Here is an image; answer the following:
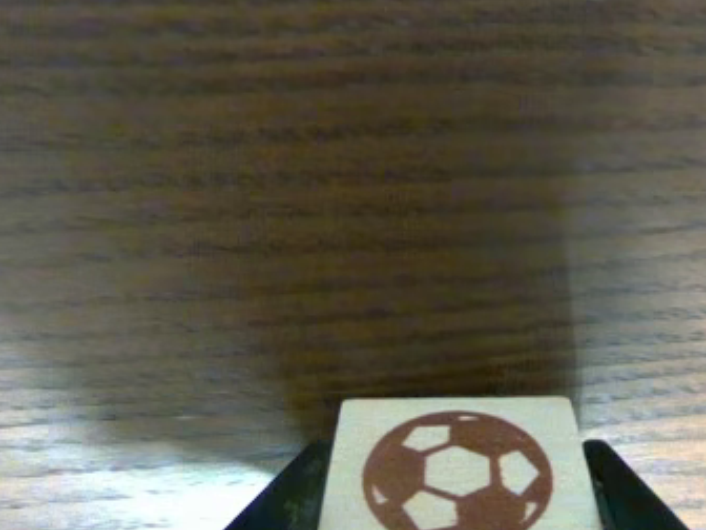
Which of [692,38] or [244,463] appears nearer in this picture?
[692,38]

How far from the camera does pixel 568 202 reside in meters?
0.085

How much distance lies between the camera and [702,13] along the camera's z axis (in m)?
0.075

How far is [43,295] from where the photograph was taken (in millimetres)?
88

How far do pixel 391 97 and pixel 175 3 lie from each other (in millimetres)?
25

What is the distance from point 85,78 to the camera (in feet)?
0.253

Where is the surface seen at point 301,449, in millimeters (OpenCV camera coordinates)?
(-7, 26, 99)

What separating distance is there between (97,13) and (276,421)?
5.5 cm

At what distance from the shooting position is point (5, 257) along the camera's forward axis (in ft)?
0.281

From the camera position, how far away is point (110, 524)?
0.338ft

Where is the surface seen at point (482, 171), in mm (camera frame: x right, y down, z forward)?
(16, -12, 83)

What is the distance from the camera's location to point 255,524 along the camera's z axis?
71 mm

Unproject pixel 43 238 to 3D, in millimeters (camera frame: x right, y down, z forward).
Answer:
(-35, -3, 85)

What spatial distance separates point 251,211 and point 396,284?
0.020 m

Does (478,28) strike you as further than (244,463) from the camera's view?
No

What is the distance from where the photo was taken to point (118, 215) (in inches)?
3.30

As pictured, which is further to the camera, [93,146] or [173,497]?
[173,497]

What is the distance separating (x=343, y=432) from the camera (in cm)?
8.4

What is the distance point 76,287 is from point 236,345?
0.020m
